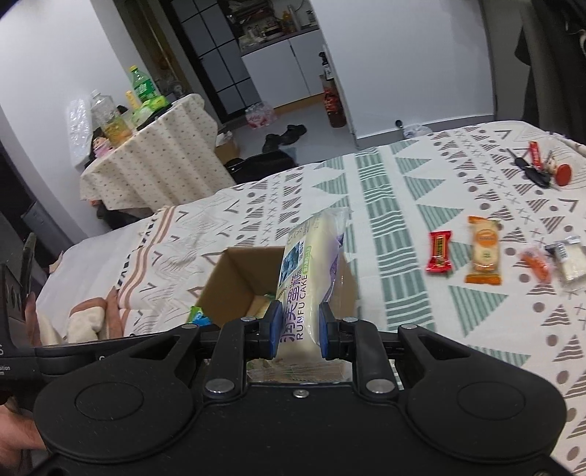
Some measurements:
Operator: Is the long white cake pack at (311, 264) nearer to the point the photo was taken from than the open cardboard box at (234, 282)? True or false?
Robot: true
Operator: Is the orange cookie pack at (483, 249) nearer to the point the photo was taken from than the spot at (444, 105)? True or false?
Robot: true
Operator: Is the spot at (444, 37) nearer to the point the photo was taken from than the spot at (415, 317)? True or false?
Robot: false
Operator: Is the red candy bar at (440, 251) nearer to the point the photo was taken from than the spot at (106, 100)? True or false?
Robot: true
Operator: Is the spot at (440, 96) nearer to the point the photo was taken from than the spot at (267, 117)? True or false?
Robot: true
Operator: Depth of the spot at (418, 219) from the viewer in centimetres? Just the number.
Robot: 40.5
